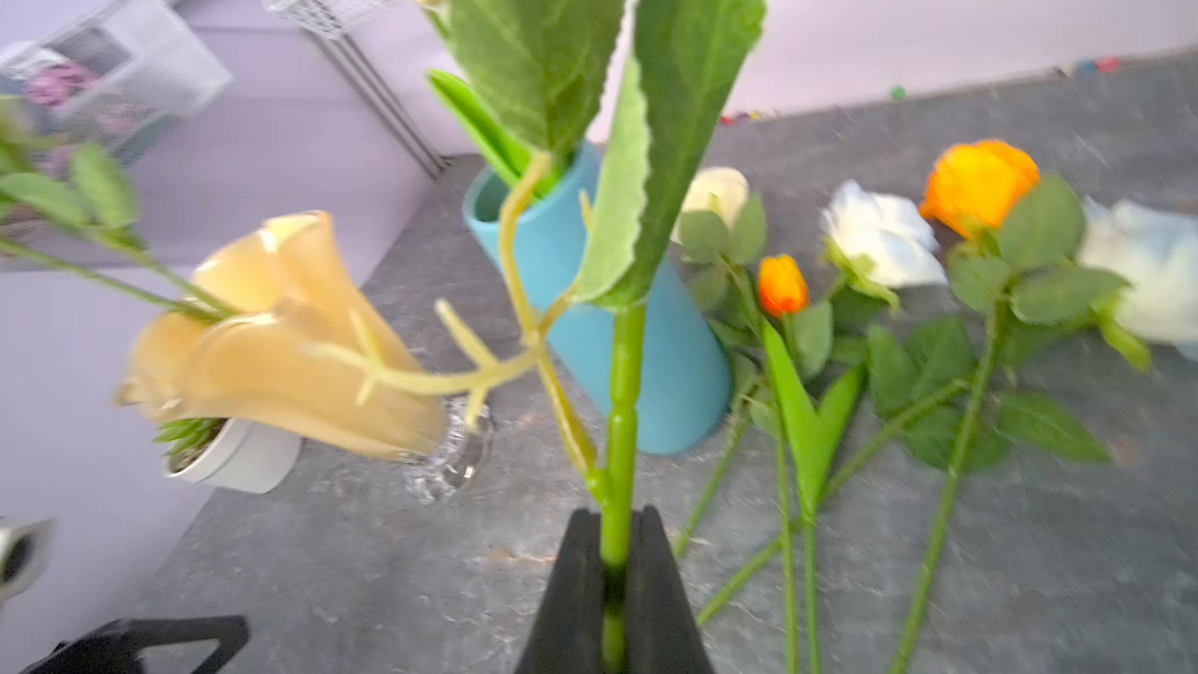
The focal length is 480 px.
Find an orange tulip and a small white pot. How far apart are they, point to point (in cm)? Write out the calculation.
Orange tulip: pixel (782, 288), depth ≈ 34.0 cm
Small white pot: pixel (246, 459), depth ≈ 49.0 cm
Difference across the image ≈ 51.8 cm
Depth difference = 49.0 − 34.0 = 15.0 cm
Distance = √(difference across the image² + depth difference²) = √(51.8² + 15.0²) = 53.9 cm
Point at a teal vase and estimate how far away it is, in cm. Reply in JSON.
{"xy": [686, 378], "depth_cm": 30.8}
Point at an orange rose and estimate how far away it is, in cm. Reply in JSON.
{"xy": [983, 178], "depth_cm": 31.7}
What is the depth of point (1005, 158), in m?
0.316
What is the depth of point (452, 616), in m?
0.344
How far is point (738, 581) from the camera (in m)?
0.280
